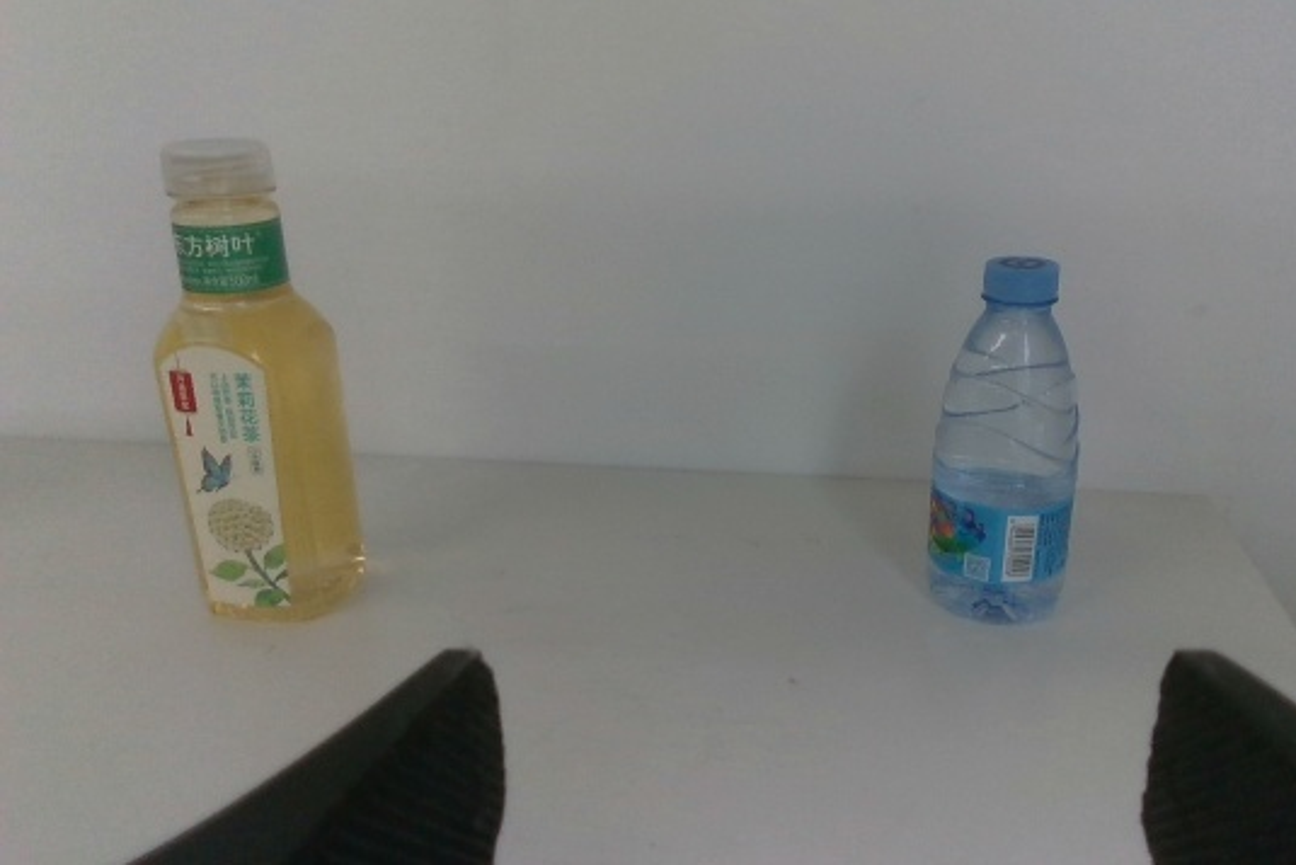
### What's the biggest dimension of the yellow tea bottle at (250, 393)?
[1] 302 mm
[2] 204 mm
[2]

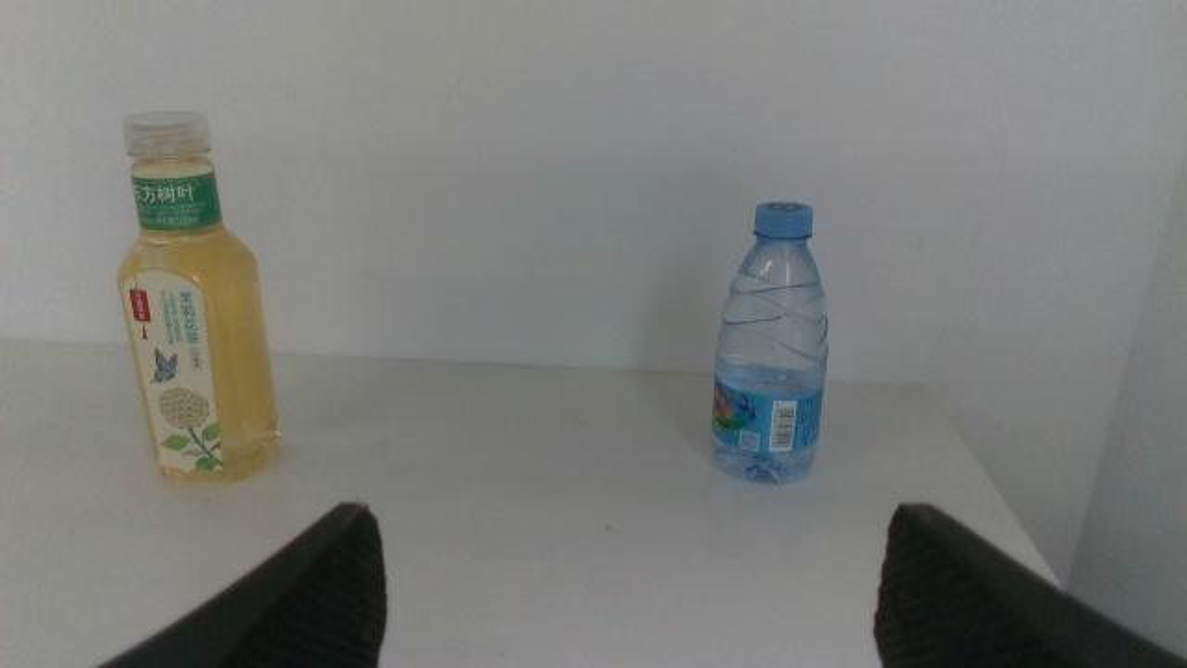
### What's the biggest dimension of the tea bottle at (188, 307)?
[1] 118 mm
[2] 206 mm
[2]

